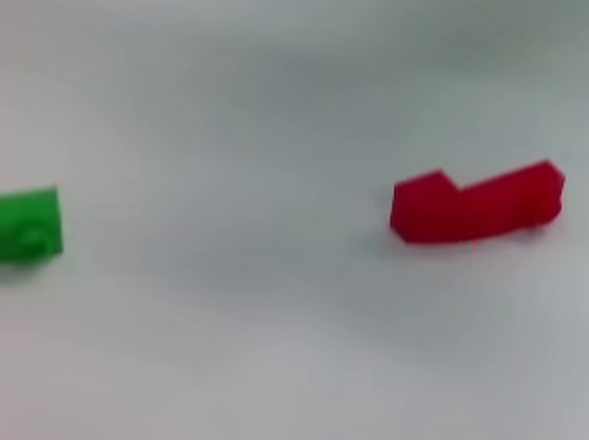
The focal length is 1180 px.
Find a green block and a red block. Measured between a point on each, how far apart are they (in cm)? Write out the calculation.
Green block: at (0, 230), depth ≈ 30.0 cm
Red block: at (433, 213), depth ≈ 32.2 cm
Offset across the image ≈ 10.9 cm
Depth offset = 32.2 − 30.0 = 2.2 cm
Straight-line distance = √(offset across the image² + depth offset²) = √(10.9² + 2.2²) = 11.1 cm
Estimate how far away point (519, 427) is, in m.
0.279
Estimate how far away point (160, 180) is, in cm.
34.0
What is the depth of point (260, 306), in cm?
30.3
